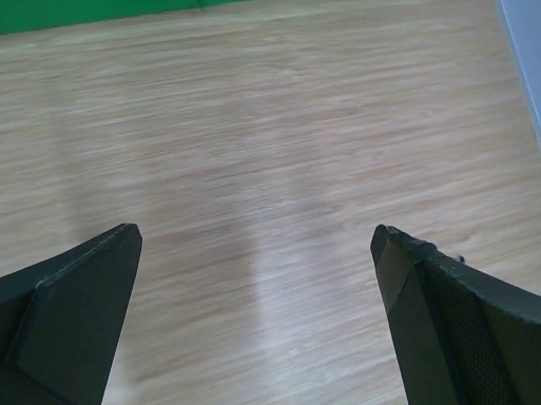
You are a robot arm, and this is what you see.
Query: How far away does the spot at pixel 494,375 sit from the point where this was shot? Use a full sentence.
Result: As far as I can tell, the spot at pixel 494,375 is 7.8 cm from the camera.
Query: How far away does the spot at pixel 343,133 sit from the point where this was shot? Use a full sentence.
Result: As far as I can tell, the spot at pixel 343,133 is 27.2 cm from the camera.
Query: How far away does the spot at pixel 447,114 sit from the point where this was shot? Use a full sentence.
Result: As far as I can tell, the spot at pixel 447,114 is 29.5 cm from the camera.
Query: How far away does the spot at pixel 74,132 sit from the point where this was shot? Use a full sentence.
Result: As far as I can tell, the spot at pixel 74,132 is 23.1 cm from the camera.
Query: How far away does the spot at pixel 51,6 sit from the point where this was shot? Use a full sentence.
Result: As far as I can tell, the spot at pixel 51,6 is 20.8 cm from the camera.
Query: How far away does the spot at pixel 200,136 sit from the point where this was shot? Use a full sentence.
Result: As far as I can tell, the spot at pixel 200,136 is 24.9 cm from the camera.
